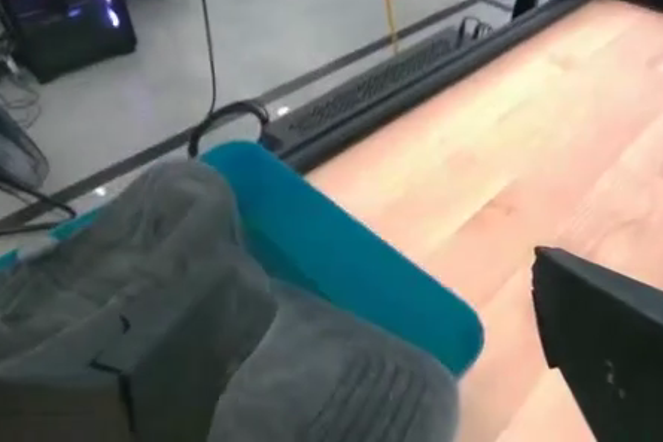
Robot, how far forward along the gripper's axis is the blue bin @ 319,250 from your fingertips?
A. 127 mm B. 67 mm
A
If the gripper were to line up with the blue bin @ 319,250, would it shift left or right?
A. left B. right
A
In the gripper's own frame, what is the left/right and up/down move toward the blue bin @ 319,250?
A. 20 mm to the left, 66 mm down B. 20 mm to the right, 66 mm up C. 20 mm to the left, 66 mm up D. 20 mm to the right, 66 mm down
A
